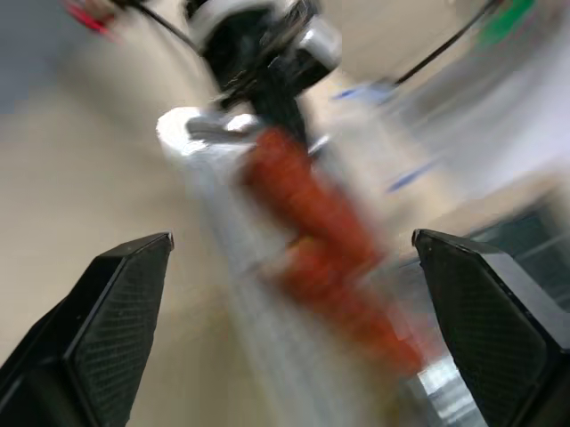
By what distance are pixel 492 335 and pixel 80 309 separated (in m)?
0.076

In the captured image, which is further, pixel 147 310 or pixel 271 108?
pixel 271 108

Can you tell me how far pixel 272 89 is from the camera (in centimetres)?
19.0

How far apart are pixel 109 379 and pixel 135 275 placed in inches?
0.82

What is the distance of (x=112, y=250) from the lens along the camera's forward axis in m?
0.079

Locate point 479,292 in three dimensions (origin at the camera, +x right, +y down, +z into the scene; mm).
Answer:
(40, 16, 71)

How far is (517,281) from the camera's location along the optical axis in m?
0.066

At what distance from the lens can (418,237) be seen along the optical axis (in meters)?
0.102

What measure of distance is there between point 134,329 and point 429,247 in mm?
75

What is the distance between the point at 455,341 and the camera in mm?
80

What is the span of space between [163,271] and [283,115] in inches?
4.72

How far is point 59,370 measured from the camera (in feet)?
0.176

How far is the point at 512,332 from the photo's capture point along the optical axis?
0.204 ft

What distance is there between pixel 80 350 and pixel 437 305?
0.081 m

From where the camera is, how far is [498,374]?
66mm

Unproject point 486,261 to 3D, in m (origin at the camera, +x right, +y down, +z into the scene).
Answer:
(0.042, 0.010, 0.071)

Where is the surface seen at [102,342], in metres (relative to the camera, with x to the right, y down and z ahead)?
(-0.031, 0.023, 0.061)

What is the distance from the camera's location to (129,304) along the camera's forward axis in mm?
72

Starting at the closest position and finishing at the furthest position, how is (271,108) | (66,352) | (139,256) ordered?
(66,352) → (139,256) → (271,108)

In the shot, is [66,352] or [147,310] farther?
[147,310]

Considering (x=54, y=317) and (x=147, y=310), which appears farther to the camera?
(x=147, y=310)

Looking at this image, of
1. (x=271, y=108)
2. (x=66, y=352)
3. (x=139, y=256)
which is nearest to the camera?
(x=66, y=352)

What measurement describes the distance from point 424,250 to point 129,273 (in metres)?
0.075
